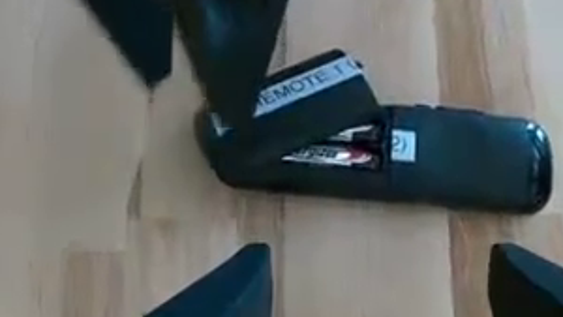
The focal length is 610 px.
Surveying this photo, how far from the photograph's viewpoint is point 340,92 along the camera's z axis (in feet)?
0.787

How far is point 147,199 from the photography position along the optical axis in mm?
250

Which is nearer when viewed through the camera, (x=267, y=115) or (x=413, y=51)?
(x=267, y=115)

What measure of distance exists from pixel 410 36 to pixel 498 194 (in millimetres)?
86

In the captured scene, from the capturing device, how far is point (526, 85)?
27.6 centimetres

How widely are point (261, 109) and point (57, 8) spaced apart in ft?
0.354

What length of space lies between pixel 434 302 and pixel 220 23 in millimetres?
147

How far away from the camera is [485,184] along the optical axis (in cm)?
24.0

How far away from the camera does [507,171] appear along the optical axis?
24.0 centimetres

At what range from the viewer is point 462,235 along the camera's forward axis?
0.252 meters

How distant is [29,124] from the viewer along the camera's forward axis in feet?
0.843

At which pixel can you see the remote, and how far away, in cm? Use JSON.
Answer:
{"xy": [374, 154], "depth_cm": 23.9}

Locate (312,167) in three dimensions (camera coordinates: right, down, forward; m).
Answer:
(0.013, 0.004, 0.239)

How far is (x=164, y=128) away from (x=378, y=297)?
11.3 cm

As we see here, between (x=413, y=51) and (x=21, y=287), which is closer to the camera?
(x=21, y=287)

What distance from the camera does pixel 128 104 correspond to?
0.262m

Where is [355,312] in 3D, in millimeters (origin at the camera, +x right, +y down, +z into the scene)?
(30, 62, 240)
